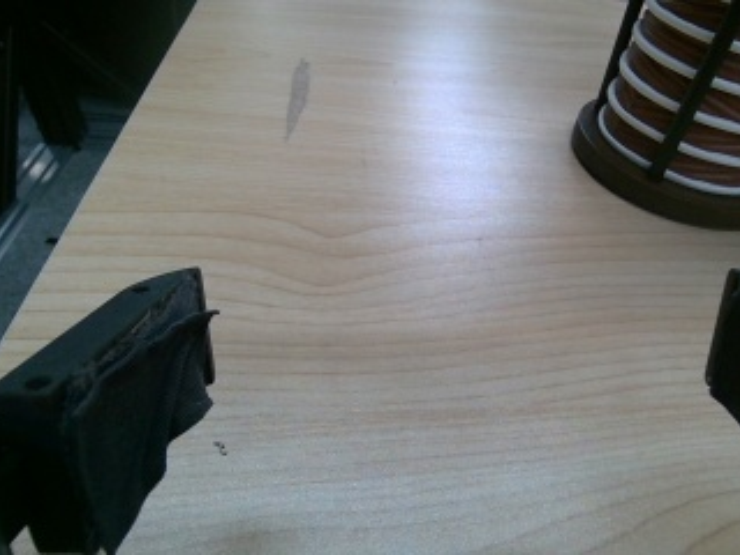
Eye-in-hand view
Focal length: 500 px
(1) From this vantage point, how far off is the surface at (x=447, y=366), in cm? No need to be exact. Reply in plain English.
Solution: From the viewpoint of this photo, the surface at (x=447, y=366) is 15 cm away.
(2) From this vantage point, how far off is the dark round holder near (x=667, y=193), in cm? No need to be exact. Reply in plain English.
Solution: From the viewpoint of this photo, the dark round holder near (x=667, y=193) is 21 cm away.
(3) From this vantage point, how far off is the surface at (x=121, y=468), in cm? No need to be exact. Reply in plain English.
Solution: From the viewpoint of this photo, the surface at (x=121, y=468) is 7 cm away.
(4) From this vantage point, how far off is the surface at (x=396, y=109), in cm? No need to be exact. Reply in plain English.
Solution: From the viewpoint of this photo, the surface at (x=396, y=109) is 26 cm away.
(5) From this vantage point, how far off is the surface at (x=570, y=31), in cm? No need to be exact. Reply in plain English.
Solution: From the viewpoint of this photo, the surface at (x=570, y=31) is 38 cm away.
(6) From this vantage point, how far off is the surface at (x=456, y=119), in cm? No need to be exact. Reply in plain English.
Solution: From the viewpoint of this photo, the surface at (x=456, y=119) is 26 cm away.
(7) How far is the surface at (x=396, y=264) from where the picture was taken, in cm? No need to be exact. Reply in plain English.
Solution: The camera is separated from the surface at (x=396, y=264) by 18 cm.
